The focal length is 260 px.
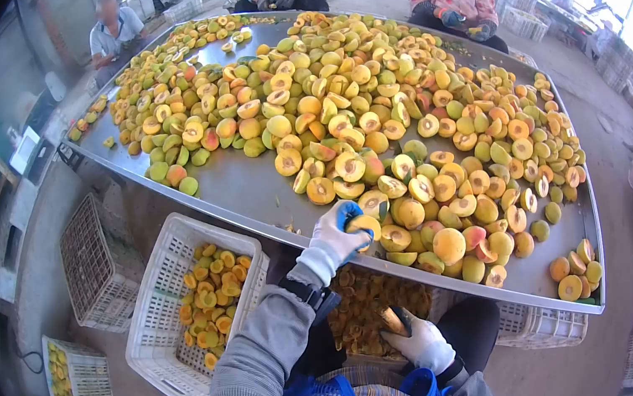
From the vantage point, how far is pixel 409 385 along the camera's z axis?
0.300m

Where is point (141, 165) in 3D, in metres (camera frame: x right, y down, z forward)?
(-0.565, -0.106, 0.684)

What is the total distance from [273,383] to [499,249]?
450 millimetres

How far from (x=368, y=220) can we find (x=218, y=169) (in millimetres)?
427

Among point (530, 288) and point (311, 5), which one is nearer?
point (530, 288)

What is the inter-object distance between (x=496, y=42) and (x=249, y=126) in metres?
1.237

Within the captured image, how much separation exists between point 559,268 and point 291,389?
2.036ft

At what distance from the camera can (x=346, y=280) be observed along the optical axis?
2.353ft

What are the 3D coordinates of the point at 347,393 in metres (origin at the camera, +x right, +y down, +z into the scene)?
(0.029, 0.238, 0.248)

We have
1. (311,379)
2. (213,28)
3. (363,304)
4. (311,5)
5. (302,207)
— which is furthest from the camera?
(311,5)

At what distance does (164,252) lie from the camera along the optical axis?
708 mm

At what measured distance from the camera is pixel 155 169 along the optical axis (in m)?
0.582

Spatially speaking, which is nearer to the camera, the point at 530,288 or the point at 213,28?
the point at 530,288

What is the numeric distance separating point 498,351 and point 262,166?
1.067 m

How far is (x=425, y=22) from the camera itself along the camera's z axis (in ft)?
3.433

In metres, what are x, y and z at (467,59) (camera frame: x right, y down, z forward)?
(0.623, -0.608, 0.850)

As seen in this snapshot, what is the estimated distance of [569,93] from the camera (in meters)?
1.342

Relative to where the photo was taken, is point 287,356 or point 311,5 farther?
point 311,5

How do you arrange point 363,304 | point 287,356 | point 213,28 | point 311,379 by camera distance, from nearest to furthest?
point 287,356 → point 311,379 → point 363,304 → point 213,28

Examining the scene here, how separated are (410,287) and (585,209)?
0.635 meters

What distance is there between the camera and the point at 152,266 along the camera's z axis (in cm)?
65.1

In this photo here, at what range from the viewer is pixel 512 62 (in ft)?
2.768

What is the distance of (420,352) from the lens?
0.328 m
